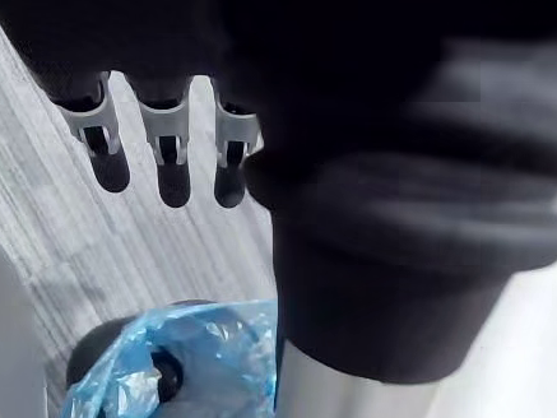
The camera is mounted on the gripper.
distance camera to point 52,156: 57.0 cm
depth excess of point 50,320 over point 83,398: 24.7 cm
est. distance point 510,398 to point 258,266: 45.6 cm
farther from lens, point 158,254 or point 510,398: Point 158,254
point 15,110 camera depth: 55.2 cm
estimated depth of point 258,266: 77.0 cm
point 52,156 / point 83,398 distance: 41.8 cm
